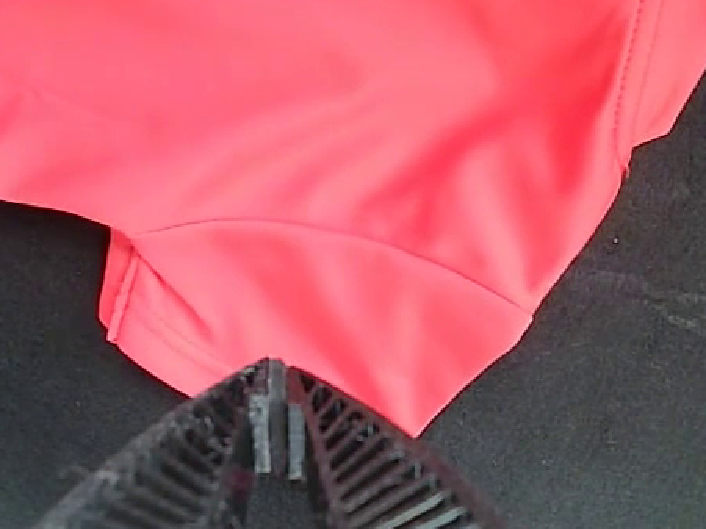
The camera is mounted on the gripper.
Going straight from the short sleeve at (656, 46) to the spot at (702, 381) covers 127 mm.
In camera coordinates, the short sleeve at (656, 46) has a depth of 246 mm.
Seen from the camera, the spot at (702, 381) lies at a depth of 281 mm.
